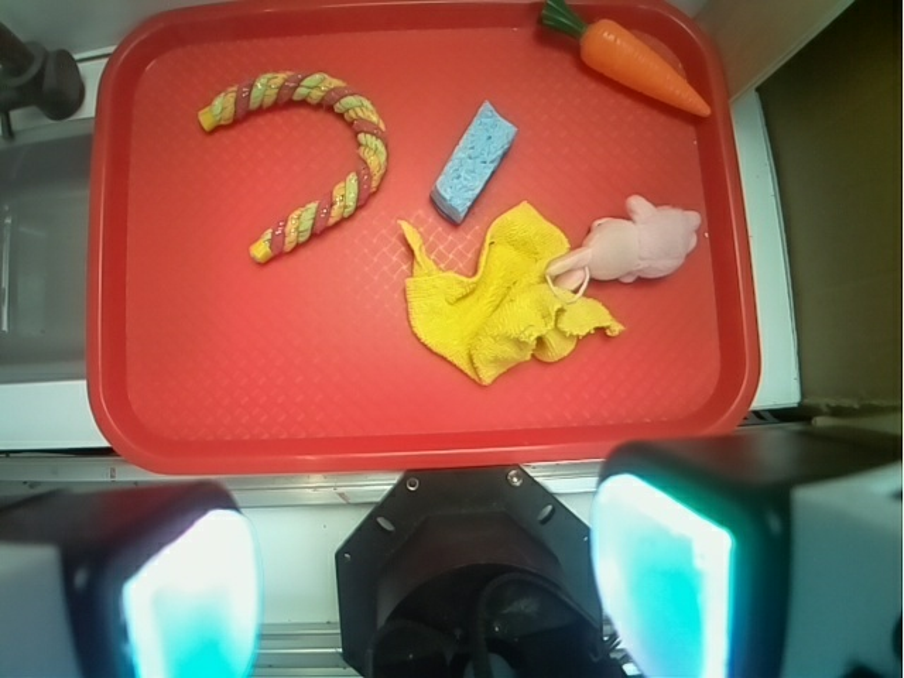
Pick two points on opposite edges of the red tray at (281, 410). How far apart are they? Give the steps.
Physical size ≈ 40.9 cm
Edge pixels: (91, 236), (745, 236)
Apparent size = 745 - 91 = 654 px
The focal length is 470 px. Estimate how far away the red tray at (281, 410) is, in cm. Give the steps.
Depth = focal length · physical size / apparent size = 470 · 40.9 / 654 = 29.4 cm
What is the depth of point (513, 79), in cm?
30.4
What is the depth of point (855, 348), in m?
0.258
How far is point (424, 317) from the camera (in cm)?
28.3
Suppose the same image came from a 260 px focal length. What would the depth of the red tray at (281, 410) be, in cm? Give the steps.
Depth = focal length · physical size / apparent size = 260 · 40.9 / 654 = 16.3 cm
